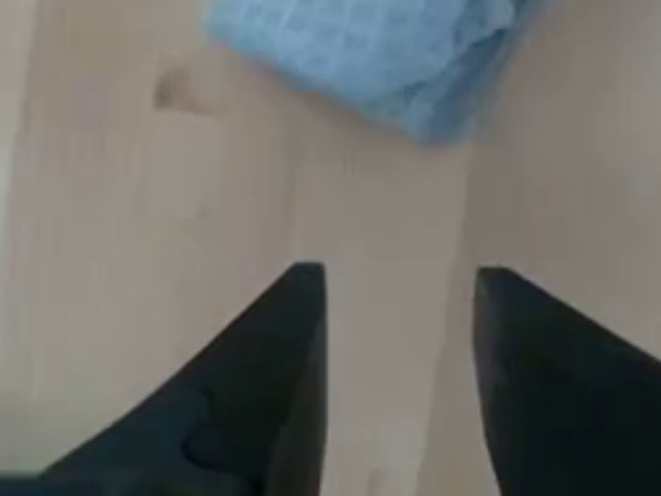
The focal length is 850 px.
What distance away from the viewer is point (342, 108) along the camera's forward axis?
23.4 cm

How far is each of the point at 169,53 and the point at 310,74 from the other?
0.05 m

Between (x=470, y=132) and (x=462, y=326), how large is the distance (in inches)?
2.02

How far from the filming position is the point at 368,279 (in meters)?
0.23

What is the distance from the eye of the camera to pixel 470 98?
0.732 feet

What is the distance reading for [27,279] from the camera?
10.51 inches

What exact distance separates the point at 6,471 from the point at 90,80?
4.95 inches

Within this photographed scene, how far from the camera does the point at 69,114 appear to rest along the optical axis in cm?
26.0

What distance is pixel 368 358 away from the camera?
0.23m

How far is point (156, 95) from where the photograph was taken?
251mm

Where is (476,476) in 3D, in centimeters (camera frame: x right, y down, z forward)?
(3.8, 5.9, 22.7)

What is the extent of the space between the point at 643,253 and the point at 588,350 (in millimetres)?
139

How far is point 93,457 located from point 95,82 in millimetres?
211

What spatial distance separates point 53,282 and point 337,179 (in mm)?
97

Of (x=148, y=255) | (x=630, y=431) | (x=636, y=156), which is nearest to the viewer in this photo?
(x=630, y=431)

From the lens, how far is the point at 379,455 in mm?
235

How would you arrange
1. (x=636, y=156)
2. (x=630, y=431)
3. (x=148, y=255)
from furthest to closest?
(x=148, y=255) > (x=636, y=156) > (x=630, y=431)

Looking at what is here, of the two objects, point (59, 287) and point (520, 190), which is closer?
point (520, 190)

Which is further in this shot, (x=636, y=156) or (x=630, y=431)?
(x=636, y=156)

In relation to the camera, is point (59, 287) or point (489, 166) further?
point (59, 287)

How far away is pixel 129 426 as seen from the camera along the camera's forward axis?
0.07 m

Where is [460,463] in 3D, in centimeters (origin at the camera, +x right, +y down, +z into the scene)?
(3.4, 5.6, 22.9)

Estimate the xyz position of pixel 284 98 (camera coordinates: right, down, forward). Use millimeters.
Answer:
(-13, -43, 239)
